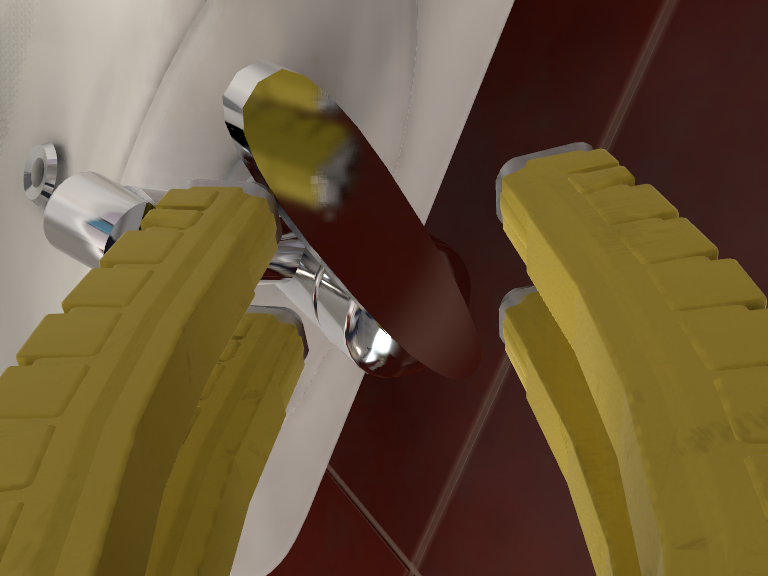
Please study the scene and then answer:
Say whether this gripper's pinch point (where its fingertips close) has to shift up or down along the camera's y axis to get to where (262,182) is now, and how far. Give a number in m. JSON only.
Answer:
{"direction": "up", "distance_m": 0.018}

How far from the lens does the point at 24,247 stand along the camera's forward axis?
11.97 inches

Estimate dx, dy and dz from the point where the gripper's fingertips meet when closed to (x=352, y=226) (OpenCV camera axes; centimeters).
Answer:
(-0.9, -1.1, 1.2)

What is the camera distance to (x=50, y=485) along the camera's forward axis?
8.1cm

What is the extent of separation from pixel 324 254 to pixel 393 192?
2.1 cm

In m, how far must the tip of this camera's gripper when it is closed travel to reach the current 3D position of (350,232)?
0.018

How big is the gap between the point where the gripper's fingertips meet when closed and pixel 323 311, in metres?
0.078

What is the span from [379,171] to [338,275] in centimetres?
2.6

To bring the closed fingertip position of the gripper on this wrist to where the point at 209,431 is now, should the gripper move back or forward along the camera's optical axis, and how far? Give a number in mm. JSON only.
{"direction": "back", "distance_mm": 19}

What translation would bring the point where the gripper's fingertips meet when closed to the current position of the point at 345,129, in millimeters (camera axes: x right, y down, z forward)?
(-10, -28, -4)

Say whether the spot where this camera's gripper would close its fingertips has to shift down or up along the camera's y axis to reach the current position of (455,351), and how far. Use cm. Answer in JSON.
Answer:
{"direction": "down", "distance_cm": 2.1}

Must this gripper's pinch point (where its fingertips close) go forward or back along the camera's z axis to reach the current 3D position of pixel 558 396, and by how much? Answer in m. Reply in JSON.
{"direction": "back", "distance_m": 0.021}

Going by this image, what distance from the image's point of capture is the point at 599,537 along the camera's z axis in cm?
10.7

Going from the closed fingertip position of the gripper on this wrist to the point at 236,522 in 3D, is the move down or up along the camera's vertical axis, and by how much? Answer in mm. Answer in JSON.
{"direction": "down", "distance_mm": 42}

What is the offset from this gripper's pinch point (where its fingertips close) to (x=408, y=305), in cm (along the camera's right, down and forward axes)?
(0.4, 0.7, 4.0)

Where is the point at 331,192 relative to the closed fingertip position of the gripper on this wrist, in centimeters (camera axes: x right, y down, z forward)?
(-1.3, -1.7, 0.3)

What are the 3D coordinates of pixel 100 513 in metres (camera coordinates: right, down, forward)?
(-0.030, 0.024, 0.078)

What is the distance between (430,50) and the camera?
31.1 centimetres

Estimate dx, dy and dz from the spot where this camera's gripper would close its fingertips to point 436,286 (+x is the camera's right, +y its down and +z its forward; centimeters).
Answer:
(1.1, 0.2, 4.3)

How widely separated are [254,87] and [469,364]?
0.122m
